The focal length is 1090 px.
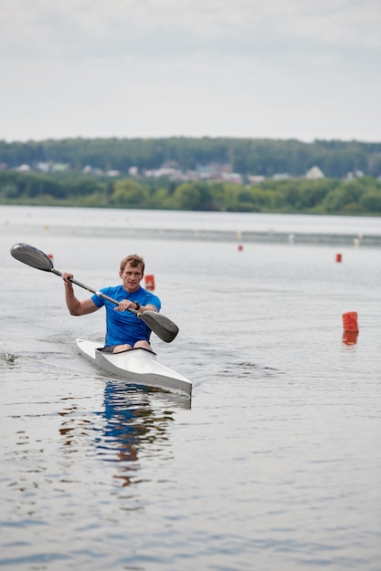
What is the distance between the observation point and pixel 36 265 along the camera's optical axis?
17.8m

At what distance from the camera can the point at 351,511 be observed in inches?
386

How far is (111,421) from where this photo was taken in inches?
519

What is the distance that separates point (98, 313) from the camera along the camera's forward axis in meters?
26.9

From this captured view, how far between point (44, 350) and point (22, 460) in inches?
339

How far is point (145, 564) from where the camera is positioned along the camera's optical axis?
839cm

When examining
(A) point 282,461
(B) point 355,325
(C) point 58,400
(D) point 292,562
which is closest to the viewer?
(D) point 292,562

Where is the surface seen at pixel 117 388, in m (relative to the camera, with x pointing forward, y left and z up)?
(15.60, 1.05, -1.47)

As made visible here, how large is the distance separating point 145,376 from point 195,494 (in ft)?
18.1

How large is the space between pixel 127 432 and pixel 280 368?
6.08 metres

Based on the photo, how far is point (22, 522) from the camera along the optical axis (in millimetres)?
9219

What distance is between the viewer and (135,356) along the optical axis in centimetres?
1598

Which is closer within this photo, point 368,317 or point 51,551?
point 51,551

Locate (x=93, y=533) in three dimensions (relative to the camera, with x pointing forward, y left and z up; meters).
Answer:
(9.00, 0.80, -2.05)

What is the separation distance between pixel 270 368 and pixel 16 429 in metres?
6.40

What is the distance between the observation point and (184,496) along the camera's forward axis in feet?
33.0

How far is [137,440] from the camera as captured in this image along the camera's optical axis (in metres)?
12.2

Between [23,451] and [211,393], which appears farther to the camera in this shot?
[211,393]

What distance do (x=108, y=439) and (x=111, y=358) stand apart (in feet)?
13.9

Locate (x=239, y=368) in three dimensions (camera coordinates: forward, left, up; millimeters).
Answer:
(18125, -821, -1375)

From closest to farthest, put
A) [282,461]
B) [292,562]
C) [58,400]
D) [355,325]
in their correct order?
[292,562], [282,461], [58,400], [355,325]

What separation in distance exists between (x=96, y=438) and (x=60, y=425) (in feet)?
2.67
